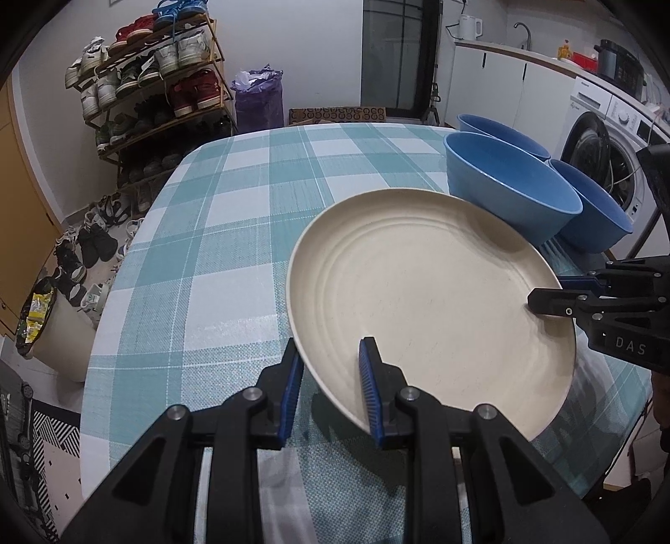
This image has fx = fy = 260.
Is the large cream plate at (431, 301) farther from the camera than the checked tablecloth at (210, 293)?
no
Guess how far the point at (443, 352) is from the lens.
14.1 cm
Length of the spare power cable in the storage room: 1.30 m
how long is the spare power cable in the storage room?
1.30 m
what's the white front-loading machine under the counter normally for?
washing clothes
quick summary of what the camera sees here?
Black grippers around a cream plate over a checked tablecloth, with blue bowls alongside and a shoe rack and kitchen counter behind.
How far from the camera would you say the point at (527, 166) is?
23.6 cm
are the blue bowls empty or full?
The one whose inside shows best looks empty.
